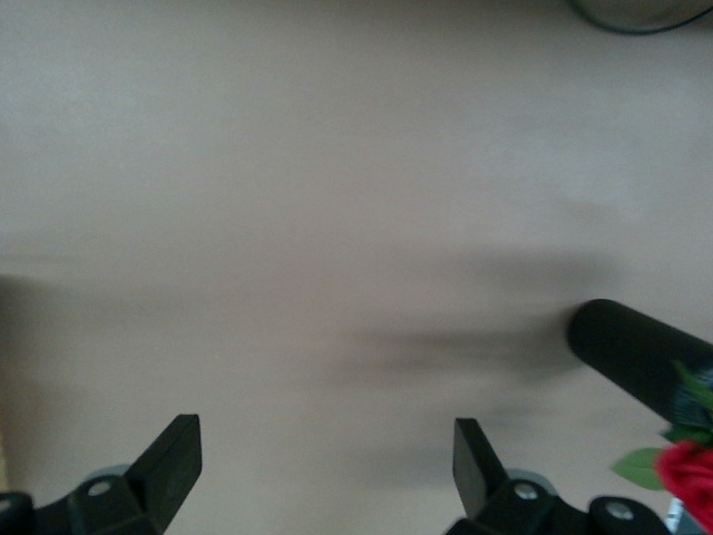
Q: Depth to the spot at x=386, y=517, please. Use mm. A rough figure will do. Don't use digits.
A: Six hundred fifty-four millimetres.
Q: distance from camera to the spot at x=196, y=455 (mm)? A rough figure will do. Don't use digits.
A: One hundred fifty-seven millimetres.
Q: distance the spot at x=109, y=299 and the spot at x=107, y=87
Use mm. A rough figure will do. Don't use digits.
A: Two hundred forty-eight millimetres.
Q: Estimate the distance between the camera and the spot at x=107, y=87. Use mm. A rough figure will do. Don't use digits.
A: Four hundred seventy-eight millimetres.
Q: Depth to the spot at x=109, y=299, please. Use mm. A rough figure will do. Don't use digits.
A: Five hundred thirty-two millimetres.
Q: What distance separates the spot at x=440, y=476 from the spot at x=79, y=365 (mm)? A rough figure will do. Don't use digits.
A: Five hundred twenty-six millimetres.
Q: Which one is more distant from the lens: the spot at x=12, y=329 or the spot at x=440, y=476?
A: The spot at x=440, y=476.
